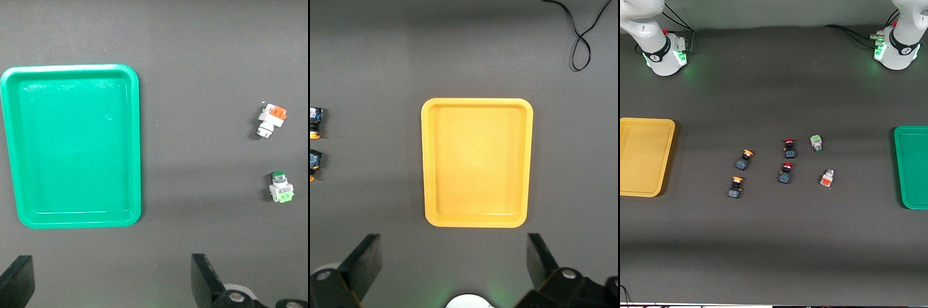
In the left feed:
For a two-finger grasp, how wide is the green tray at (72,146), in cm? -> Around 26.5 centimeters.
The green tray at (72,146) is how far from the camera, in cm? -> Around 56.6 centimeters.
